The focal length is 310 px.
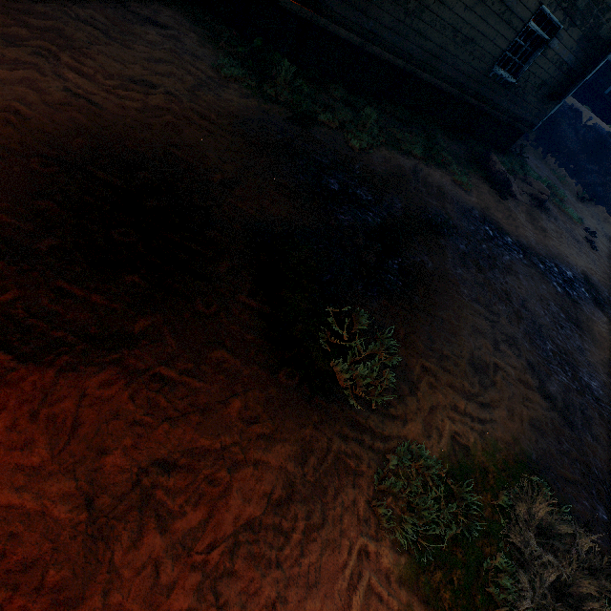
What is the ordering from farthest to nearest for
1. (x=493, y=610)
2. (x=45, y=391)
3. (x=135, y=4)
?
(x=135, y=4), (x=493, y=610), (x=45, y=391)

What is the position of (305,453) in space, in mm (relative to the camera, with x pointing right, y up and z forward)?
(4, -1190, 2449)

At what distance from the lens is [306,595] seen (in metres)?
1.96

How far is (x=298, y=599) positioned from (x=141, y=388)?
67.4 inches

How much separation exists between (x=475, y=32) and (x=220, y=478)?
1140 centimetres

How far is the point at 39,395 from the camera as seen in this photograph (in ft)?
6.28

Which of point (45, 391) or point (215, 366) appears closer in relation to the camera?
point (45, 391)

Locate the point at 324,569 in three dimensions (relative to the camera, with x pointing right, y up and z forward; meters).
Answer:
(0.13, -1.80, 2.08)

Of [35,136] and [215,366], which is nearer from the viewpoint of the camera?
[215,366]

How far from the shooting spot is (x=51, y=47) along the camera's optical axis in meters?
3.73

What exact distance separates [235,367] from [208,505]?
98 cm

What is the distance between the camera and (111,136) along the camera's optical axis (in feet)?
11.1

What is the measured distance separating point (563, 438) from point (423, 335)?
7.24 ft

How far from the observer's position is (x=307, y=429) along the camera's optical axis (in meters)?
2.56

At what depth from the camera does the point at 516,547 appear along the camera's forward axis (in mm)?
2746

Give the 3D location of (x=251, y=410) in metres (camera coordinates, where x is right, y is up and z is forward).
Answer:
(-0.43, -0.84, 2.43)

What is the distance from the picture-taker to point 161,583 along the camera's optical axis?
1.70 meters

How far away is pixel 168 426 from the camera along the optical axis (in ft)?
6.95

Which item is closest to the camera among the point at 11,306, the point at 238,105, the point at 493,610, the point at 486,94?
the point at 11,306

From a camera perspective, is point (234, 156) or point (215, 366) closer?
point (215, 366)

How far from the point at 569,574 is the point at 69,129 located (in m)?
6.04

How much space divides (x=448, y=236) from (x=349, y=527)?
5.21 meters

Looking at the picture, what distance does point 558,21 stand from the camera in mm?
8539
